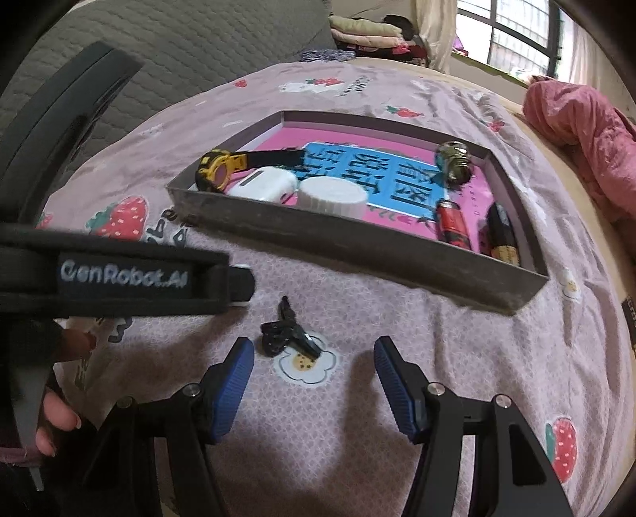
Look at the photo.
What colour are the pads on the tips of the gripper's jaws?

They are blue.

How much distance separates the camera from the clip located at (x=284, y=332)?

Approx. 13.2 cm.

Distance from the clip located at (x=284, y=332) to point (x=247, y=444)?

Approx. 6.7 cm.

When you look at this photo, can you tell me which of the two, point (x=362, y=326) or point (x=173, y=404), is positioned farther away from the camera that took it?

Point (x=362, y=326).

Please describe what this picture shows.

A gripper labelled GenRobot.AI is held over a bed with a strawberry-patterned sheet, on which lie a small black object and a shallow box containing a yellow-and-black watch-like item and several other small objects.

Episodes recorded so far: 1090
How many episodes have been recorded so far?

1090 episodes.

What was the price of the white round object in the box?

The price of the white round object cannot be determined from the photo.

